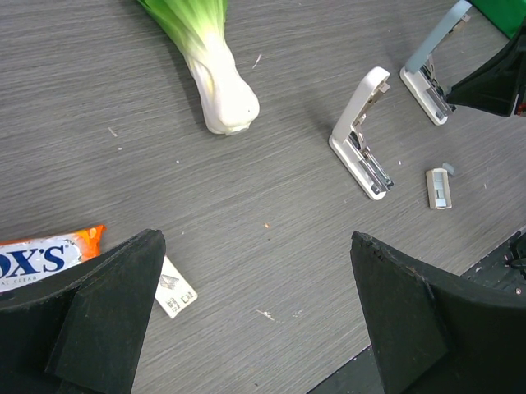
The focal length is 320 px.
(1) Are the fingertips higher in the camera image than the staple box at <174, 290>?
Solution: yep
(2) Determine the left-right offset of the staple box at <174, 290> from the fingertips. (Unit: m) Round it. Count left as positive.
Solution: 0.08
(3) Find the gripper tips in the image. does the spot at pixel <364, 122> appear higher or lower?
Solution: higher
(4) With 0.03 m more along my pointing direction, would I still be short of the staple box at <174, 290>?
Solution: yep
